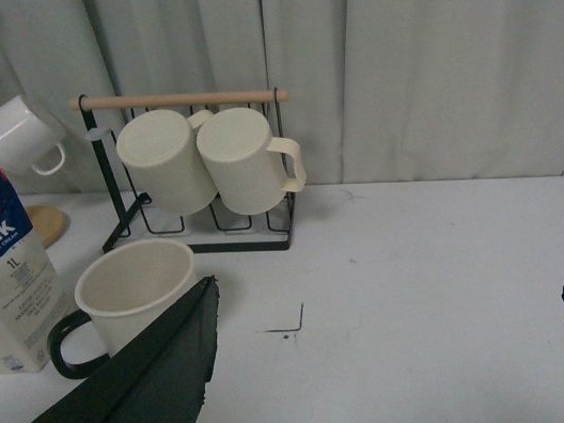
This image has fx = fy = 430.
How far are the fingers' ends from the white mug at pixel <238, 146>? Answer in a sentence.
The fingertips are 344 millimetres from the white mug at pixel <238, 146>.

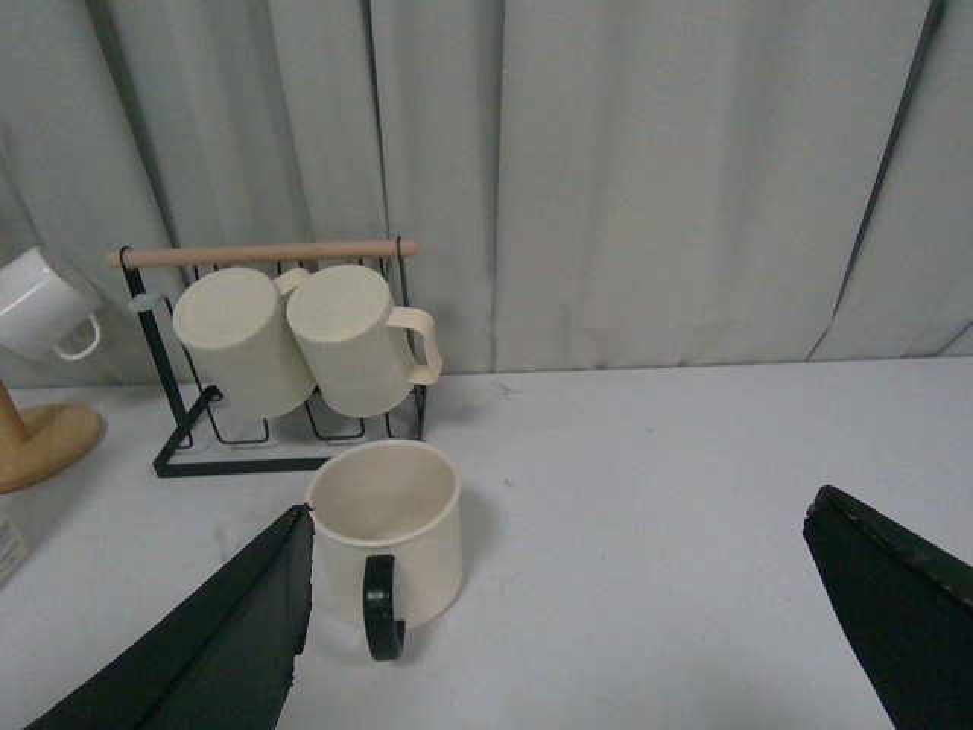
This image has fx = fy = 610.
How far are the fingers' ends from the cup at pixel <383, 501>? Answer in a sentence.
The fingertips are 352 millimetres from the cup at pixel <383, 501>.

